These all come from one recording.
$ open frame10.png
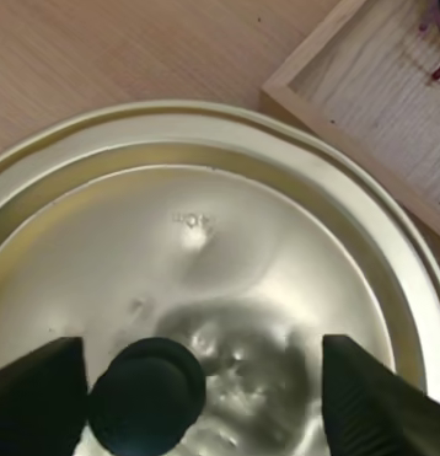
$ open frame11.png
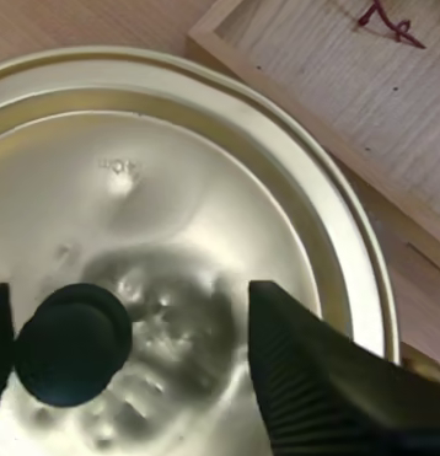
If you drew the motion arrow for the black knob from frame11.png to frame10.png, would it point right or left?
Right.
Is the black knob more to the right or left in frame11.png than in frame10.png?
Left.
